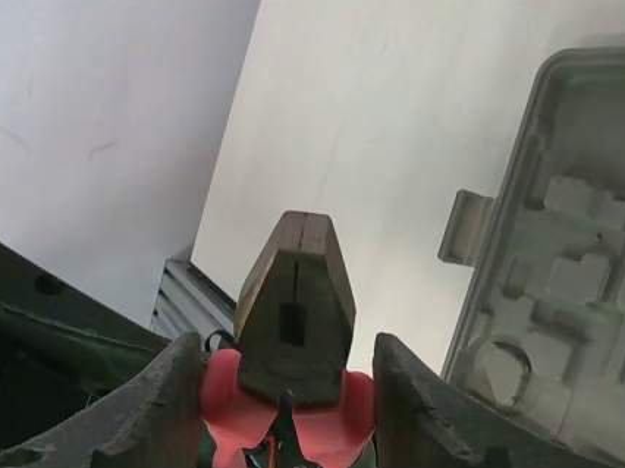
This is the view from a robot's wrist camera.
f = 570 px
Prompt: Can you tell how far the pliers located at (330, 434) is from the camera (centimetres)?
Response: ~14.0 cm

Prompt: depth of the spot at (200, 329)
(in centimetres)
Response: ~62.8 cm

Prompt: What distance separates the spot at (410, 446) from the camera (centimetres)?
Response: ~9.8 cm

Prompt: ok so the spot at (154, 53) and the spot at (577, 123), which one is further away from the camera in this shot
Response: the spot at (154, 53)

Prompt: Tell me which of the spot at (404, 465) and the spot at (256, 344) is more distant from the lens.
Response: the spot at (256, 344)

